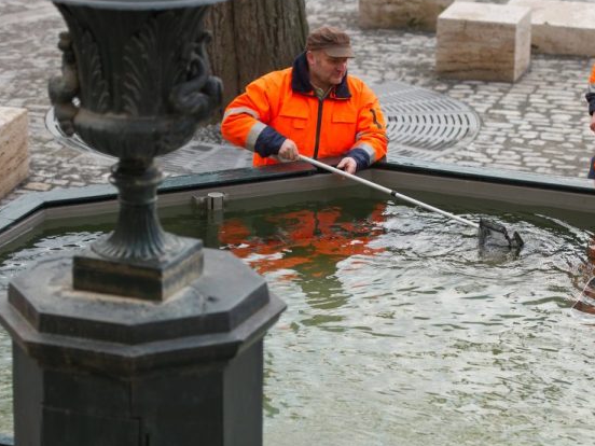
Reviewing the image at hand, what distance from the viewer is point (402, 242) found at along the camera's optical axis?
7.65 metres

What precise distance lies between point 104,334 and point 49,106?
868 centimetres

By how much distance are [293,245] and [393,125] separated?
15.3 ft

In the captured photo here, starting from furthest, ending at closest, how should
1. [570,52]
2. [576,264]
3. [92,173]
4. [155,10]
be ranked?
[570,52] > [92,173] > [576,264] > [155,10]

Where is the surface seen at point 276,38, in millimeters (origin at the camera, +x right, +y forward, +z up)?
(-169, 11968, 1494)

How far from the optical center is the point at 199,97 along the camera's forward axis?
4.08 metres

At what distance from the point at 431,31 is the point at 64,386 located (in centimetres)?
1172

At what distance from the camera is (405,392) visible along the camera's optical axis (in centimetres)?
609

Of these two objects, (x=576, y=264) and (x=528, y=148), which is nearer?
(x=576, y=264)

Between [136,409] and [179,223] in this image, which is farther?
[179,223]

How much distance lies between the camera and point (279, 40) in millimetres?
11982

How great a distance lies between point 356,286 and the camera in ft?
23.4

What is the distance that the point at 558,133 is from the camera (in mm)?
11889

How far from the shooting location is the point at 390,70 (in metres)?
13.8

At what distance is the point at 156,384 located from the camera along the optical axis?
405 cm

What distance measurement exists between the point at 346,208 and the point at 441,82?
5.63 metres

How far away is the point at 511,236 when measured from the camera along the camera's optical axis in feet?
24.8

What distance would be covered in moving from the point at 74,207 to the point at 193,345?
3.78 m

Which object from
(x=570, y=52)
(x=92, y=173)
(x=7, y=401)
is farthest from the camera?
(x=570, y=52)

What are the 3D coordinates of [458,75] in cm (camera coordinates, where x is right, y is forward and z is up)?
(148, 1358, 135)

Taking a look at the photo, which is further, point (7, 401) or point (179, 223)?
point (179, 223)

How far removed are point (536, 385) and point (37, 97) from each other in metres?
7.58

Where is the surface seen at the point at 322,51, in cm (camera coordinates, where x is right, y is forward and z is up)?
(14, 802, 93)
